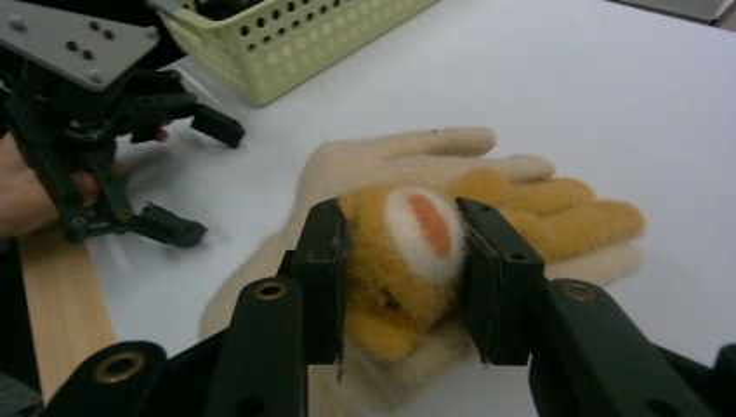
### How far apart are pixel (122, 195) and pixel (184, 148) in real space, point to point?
0.105 metres

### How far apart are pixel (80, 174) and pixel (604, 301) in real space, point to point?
0.264 metres

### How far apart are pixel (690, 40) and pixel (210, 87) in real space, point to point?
0.426 metres

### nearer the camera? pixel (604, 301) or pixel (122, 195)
pixel (604, 301)

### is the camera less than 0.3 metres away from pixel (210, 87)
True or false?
false

